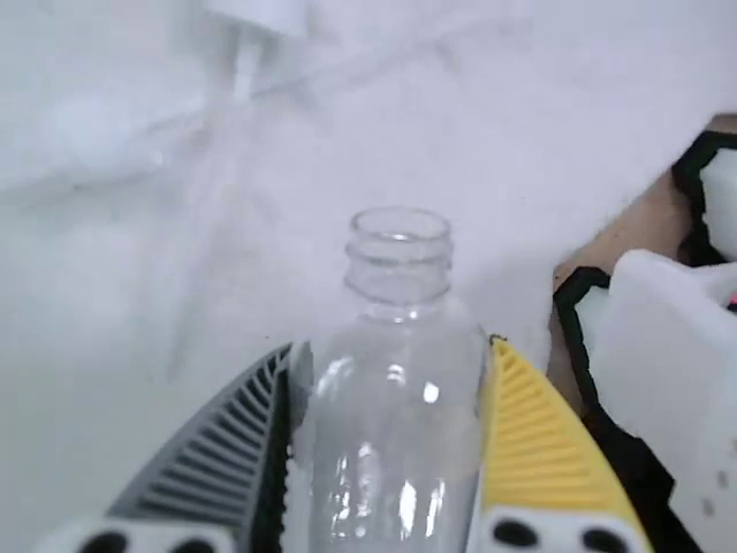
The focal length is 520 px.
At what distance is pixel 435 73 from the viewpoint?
148 millimetres

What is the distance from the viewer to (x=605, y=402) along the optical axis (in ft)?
0.523

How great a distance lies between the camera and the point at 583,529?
0.074 meters

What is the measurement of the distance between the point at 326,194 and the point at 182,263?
4.9cm

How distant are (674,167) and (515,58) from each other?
0.064 m

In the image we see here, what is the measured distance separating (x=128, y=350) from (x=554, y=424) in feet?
0.441

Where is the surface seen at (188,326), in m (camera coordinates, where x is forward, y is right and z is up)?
(0.169, -0.059, -0.015)

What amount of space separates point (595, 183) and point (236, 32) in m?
0.115

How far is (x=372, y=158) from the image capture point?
154 millimetres

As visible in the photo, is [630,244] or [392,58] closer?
[392,58]

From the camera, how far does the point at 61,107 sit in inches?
5.51

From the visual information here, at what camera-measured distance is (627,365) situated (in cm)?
14.5

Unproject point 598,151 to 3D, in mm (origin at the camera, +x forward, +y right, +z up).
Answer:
(162, 71, 40)

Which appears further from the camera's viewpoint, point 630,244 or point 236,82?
point 630,244

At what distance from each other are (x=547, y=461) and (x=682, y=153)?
0.123 metres

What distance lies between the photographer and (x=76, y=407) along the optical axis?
6.97 inches

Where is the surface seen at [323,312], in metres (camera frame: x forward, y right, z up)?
(0.172, -0.016, -0.011)

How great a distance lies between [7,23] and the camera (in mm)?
131

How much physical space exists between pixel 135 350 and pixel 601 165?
16.1cm

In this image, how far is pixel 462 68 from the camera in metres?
0.149
